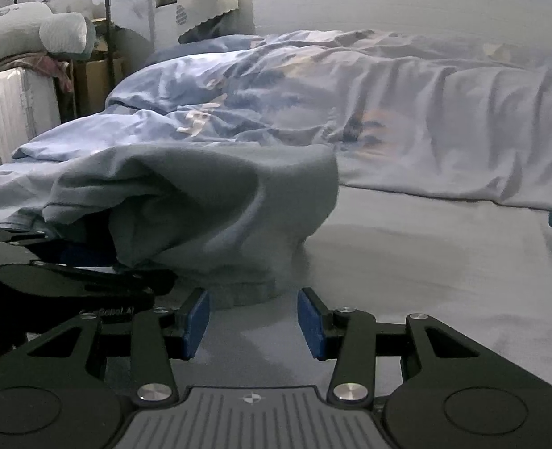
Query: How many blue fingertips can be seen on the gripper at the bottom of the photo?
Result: There are two blue fingertips.
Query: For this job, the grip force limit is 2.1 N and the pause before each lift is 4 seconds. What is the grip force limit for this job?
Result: 2.1 N
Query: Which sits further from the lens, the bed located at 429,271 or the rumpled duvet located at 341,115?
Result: The rumpled duvet
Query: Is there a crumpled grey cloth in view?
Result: Yes, a crumpled grey cloth is in view.
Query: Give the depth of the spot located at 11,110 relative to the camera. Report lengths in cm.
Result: 88.6 centimeters
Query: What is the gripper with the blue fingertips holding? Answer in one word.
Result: Nothing
